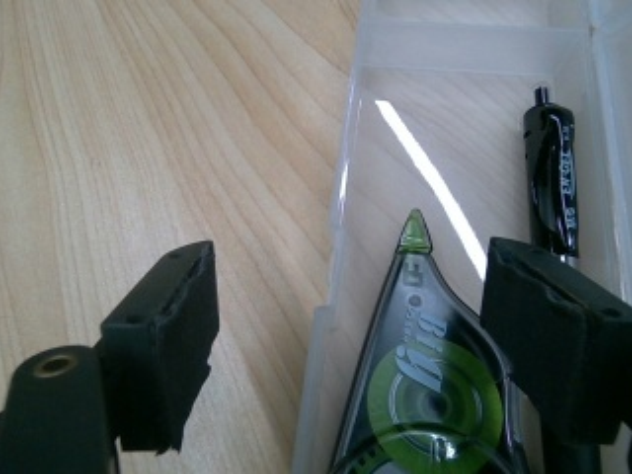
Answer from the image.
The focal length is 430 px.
- How much deeper does the black pen located at [553, 182] sit in the image than the spot at pixel [469, 399]? Tell me briefly.
- 29 mm more distance.
- Which object lies further away from the lens, the spot at pixel [439, 40] or the case located at [342, 237]? Tell me briefly.
- the spot at pixel [439, 40]
- Distance from camera to the spot at pixel [289, 125] minus distance to the spot at pixel [245, 441]: what is it? Tell me briefly.
- 38 mm behind.
- Would you say the spot at pixel [38, 237] lies more than 99 mm from where the camera is? Return a boolean.
- true
- what depth is the spot at pixel [72, 87] at
Tell me briefly.
- Around 164 mm.
- How far back from the lens is the spot at pixel [40, 318]? Answer in a sentence.
- It's 129 mm away.
- Estimate the distance that separates the case located at [342, 237] and the black pen located at [553, 182]. Tell me briefly.
- About 62 mm.
- If I drew a straight line from the spot at pixel [289, 125] to the spot at pixel [439, 40], how long would it be? Answer in a sentence.
- I'd say 64 mm.
